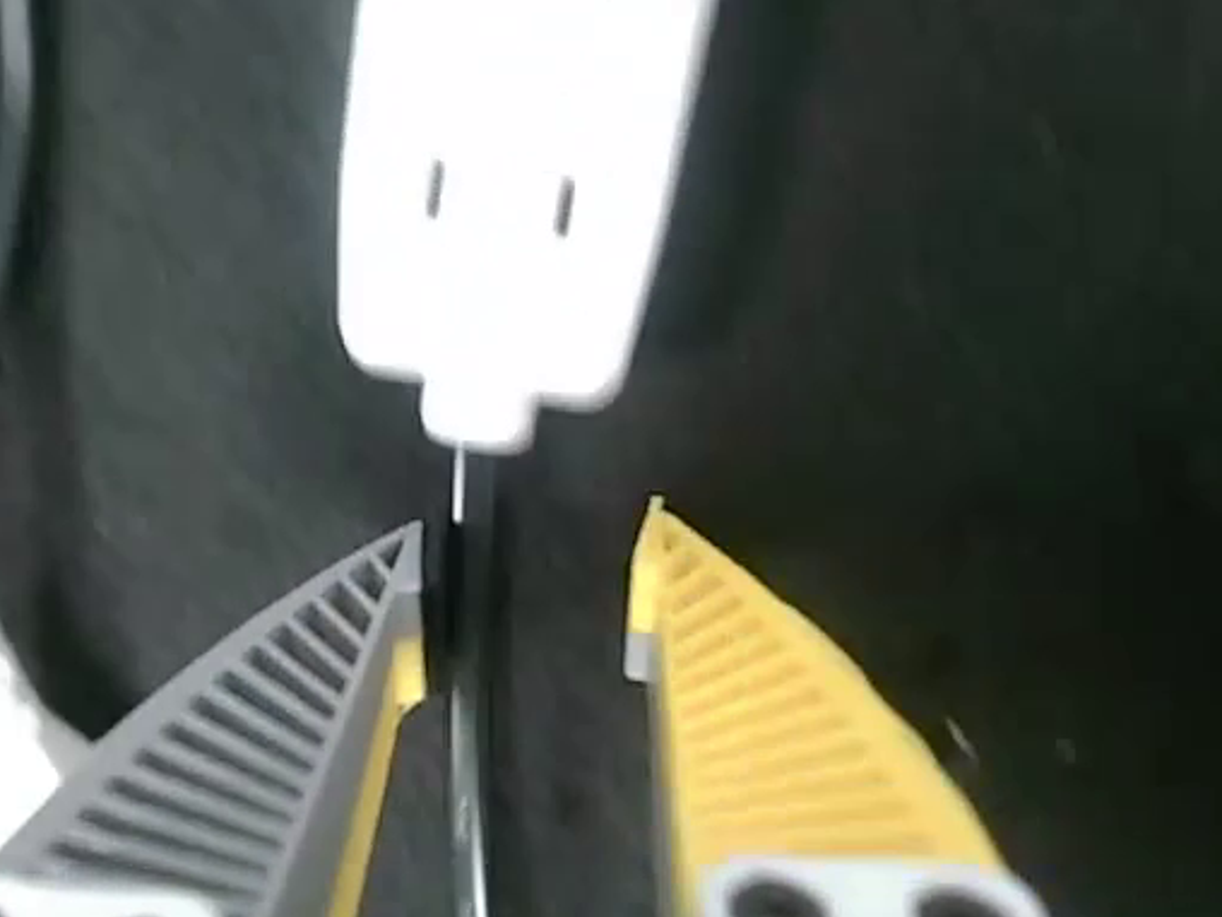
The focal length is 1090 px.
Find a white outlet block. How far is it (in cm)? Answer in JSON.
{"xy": [532, 114], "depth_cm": 9.3}
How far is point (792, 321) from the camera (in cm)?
11.3
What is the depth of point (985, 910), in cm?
7.1
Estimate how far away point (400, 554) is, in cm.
11.5
